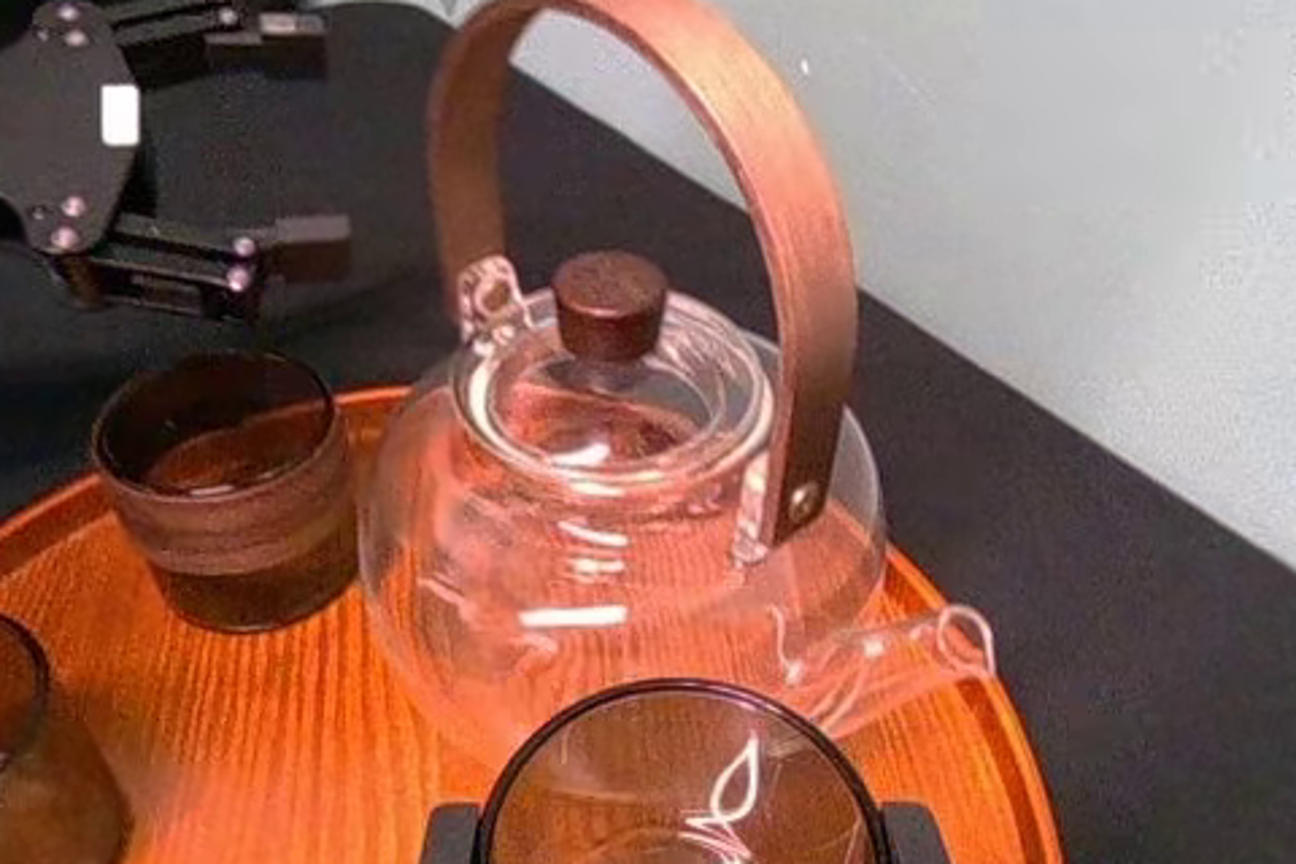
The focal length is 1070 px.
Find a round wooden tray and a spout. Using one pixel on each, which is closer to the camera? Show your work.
Round wooden tray: pixel (279, 768), depth ≈ 28.9 cm
Spout: pixel (857, 673), depth ≈ 24.1 cm
Comparison: 24.1 < 28.9
Answer: spout
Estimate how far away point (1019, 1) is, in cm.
36.0
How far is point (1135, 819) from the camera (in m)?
0.283
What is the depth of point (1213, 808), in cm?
28.5
